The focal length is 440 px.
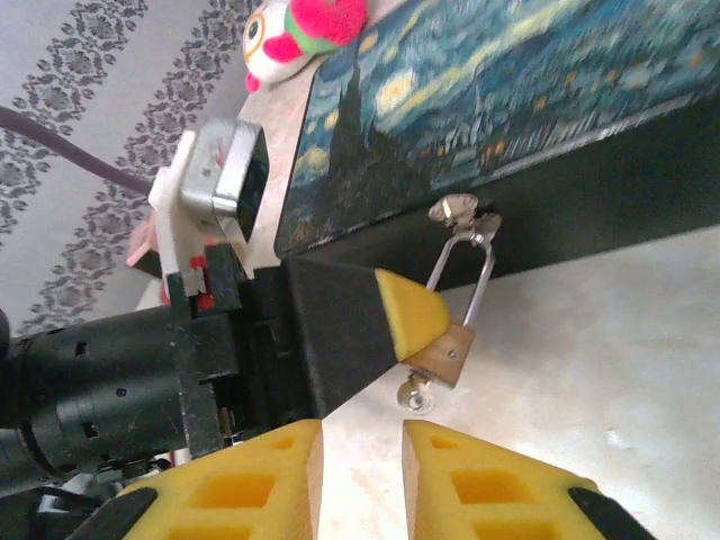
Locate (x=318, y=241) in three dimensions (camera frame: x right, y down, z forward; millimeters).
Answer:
(-23, -18, 244)

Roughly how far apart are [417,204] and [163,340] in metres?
0.122

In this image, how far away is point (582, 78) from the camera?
169 mm

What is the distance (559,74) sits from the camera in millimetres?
178

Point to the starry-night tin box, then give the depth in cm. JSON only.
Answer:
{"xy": [506, 125], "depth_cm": 18.6}

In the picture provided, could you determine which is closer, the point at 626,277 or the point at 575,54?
the point at 575,54

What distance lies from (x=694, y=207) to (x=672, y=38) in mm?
70

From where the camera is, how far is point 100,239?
64.7cm

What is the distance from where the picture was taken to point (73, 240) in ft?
2.052

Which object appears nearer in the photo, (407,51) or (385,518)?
(385,518)

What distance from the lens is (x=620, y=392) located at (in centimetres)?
19.3

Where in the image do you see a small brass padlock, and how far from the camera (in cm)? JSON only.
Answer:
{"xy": [447, 351], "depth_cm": 18.1}

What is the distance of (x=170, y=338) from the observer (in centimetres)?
15.6

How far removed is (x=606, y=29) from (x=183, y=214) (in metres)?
0.180

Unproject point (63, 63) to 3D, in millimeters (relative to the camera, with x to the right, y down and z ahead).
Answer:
(-401, -286, 592)

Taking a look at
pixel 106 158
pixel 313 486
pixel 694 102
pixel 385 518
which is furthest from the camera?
pixel 106 158

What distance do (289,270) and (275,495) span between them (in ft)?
0.347

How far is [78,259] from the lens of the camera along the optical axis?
63.1cm

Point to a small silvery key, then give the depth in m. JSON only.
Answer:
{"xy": [414, 395], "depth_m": 0.182}

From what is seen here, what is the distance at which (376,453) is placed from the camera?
26.3 centimetres
